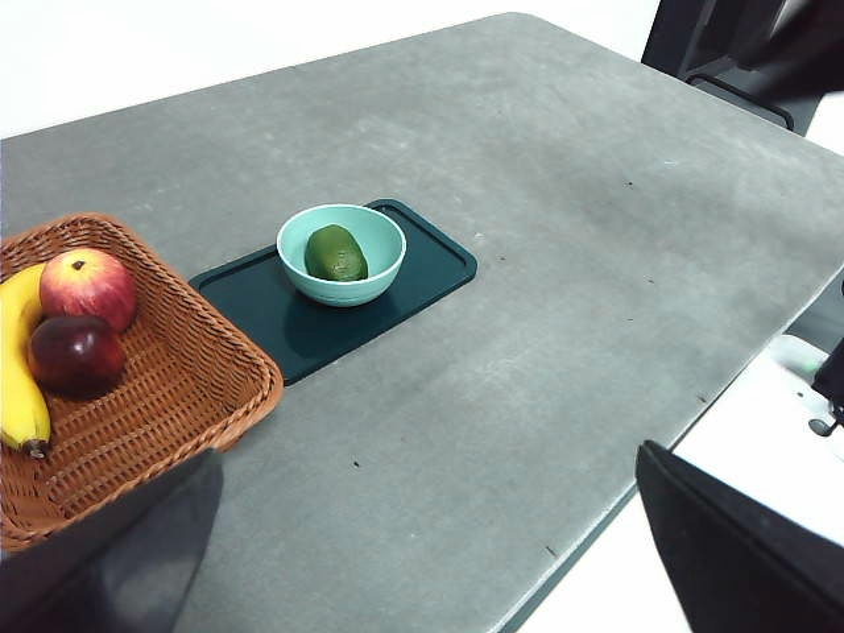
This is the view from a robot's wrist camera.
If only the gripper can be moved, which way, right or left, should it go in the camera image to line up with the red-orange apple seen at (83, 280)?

left

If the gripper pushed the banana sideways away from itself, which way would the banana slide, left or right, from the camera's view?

left

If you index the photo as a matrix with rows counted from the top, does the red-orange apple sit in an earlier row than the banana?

yes

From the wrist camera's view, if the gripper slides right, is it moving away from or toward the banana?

away from

